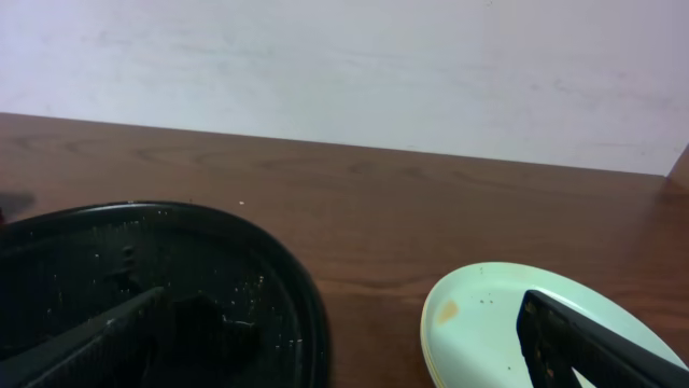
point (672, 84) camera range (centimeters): 54.5
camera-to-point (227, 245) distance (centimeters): 36.7
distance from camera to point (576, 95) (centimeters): 56.1
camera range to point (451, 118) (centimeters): 59.2
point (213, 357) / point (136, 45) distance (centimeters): 52.8
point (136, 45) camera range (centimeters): 56.2
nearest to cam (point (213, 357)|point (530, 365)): point (530, 365)
